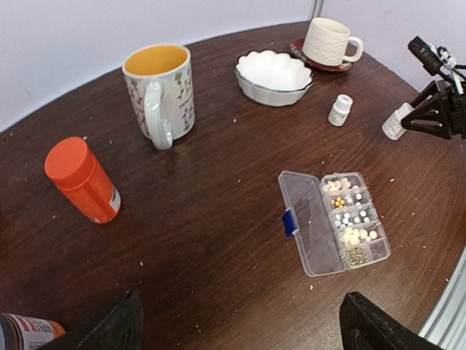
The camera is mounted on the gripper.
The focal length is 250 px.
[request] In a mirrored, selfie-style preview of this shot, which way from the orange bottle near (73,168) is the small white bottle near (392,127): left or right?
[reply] Left.
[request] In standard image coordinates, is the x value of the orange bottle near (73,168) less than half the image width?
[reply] Yes.
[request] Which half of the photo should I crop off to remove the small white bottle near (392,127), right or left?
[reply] Right.
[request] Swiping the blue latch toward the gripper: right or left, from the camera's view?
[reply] Left.
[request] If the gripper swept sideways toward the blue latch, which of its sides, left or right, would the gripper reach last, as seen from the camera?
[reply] Right.
